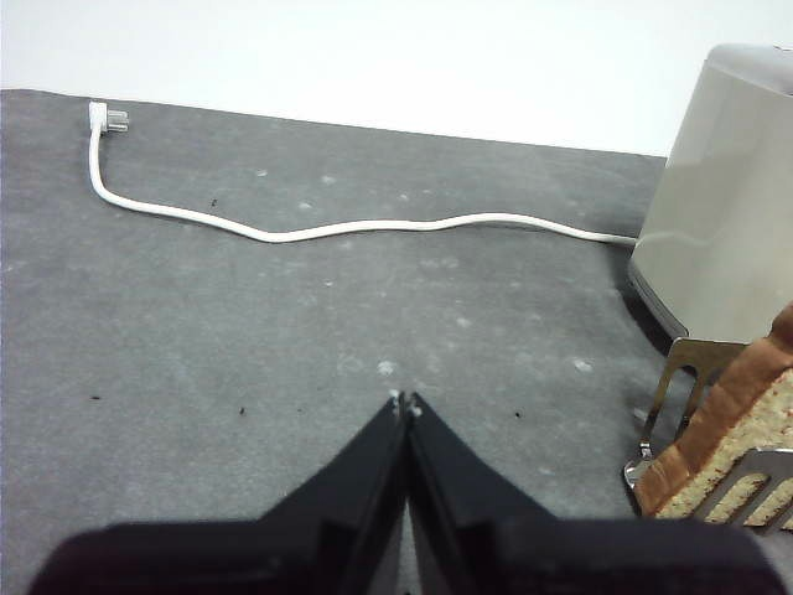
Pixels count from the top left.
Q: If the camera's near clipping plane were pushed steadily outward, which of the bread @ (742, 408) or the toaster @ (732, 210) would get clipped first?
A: The bread.
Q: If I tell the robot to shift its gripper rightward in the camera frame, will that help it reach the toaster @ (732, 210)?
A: Yes.
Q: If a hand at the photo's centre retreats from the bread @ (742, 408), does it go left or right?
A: Left.
